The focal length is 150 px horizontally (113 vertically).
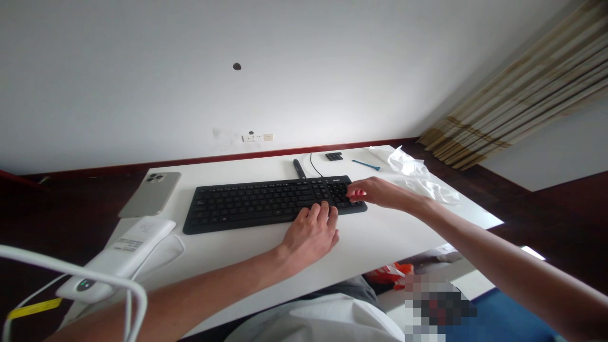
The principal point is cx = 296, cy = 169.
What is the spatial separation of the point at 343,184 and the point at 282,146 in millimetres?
1113

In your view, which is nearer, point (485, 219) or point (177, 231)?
point (177, 231)

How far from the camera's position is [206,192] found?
367 millimetres

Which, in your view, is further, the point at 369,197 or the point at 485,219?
the point at 485,219

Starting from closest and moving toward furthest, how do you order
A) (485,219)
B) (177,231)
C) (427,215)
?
(427,215), (177,231), (485,219)

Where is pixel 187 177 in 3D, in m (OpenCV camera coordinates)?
(-0.310, 0.029, 0.420)

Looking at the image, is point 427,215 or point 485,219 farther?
point 485,219

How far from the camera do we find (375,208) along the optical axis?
1.259ft

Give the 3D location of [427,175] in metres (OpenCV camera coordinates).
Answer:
(0.461, 0.025, 0.516)

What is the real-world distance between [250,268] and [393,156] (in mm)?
604

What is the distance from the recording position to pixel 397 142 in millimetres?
2118

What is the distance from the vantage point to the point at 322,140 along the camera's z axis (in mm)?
1520

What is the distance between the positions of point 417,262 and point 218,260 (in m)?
1.222

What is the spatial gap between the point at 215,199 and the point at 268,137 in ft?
3.576

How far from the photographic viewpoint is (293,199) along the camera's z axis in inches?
14.63

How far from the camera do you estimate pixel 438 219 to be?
0.251 metres

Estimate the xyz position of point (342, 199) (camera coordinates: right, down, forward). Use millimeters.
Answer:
(122, 101, 389)

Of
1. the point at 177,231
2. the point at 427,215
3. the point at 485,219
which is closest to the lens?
the point at 427,215

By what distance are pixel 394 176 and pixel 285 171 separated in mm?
361

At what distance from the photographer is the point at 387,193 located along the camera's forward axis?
293mm

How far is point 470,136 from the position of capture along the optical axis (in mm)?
1508

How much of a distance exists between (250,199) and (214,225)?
0.100 m

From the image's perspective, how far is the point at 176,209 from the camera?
0.349m
